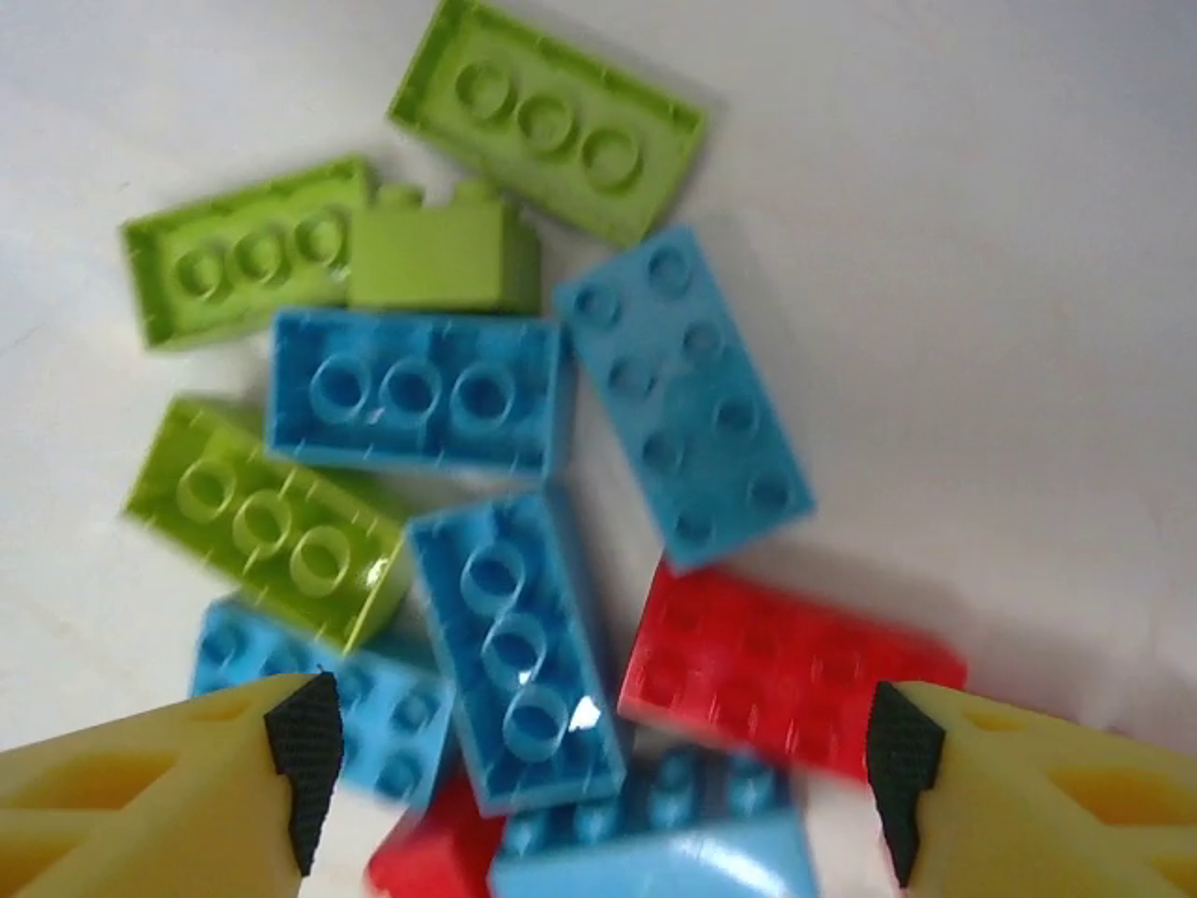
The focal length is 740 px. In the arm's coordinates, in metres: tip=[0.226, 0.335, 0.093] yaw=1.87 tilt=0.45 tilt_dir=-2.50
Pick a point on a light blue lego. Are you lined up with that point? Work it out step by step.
Light blue lego: at (517, 640)
Where the gripper would land: (648, 601)
Offset right in the picture ≈ -0.028 m
Offset up in the picture ≈ -0.010 m
Picture right, in the arm's axes = (cos(yaw), sin(yaw)) = (cos(1.87), sin(1.87)) = (-0.295, 0.956)
Picture up, in the arm's axes = (-sin(yaw), cos(yaw)) = (-0.956, -0.295)
Move = offset right × picture right + offset up × picture up = -0.028 × (-0.295, 0.956) + (-0.010) × (-0.956, -0.295) = (0.018, -0.024) m
Goal = tip + move = (0.226, 0.335) + (0.018, -0.024) = (0.244, 0.311) m
Length of the move = √(0.018² + (-0.024)²) = 0.030 m
Lined up (within 0.02 m)? 0.030 ≥ 0.02, so no
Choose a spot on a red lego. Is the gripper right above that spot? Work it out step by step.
Red lego: at (741, 663)
Where the gripper would land: (648, 601)
Offset right in the picture ≈ 0.018 m
Offset up in the picture ≈ -0.012 m
Picture right, in the arm's axes = (cos(yaw), sin(yaw)) = (cos(1.87), sin(1.87)) = (-0.295, 0.956)
Picture up, in the arm's axes = (-sin(yaw), cos(yaw)) = (-0.956, -0.295)
Move = offset right × picture right + offset up × picture up = 0.018 × (-0.295, 0.956) + (-0.012) × (-0.956, -0.295) = (0.006, 0.021) m
Goal = tip + move = (0.226, 0.335) + (0.006, 0.021) = (0.232, 0.356) m
Length of the move = √(0.006² + 0.021²) = 0.022 m
Lined up (within 0.02 m)? 0.022 ≥ 0.02, so no
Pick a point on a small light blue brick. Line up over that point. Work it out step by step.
Small light blue brick: at (397, 702)
Where the gripper would land: (648, 601)
Offset right in the picture ≈ -0.055 m
Offset up in the picture ≈ -0.025 m
Picture right, in the arm's axes = (cos(yaw), sin(yaw)) = (cos(1.87), sin(1.87)) = (-0.295, 0.956)
Picture up, in the arm's axes = (-sin(yaw), cos(yaw)) = (-0.956, -0.295)
Move = offset right × picture right + offset up × picture up = -0.055 × (-0.295, 0.956) + (-0.025) × (-0.956, -0.295) = (0.040, -0.045) m
Goal = tip + move = (0.226, 0.335) + (0.040, -0.045) = (0.266, 0.290) m
Length of the move = √(0.040² + (-0.045)²) = 0.060 m
Lined up before the move (within 0.02 m)? 0.060 ≥ 0.02, so no
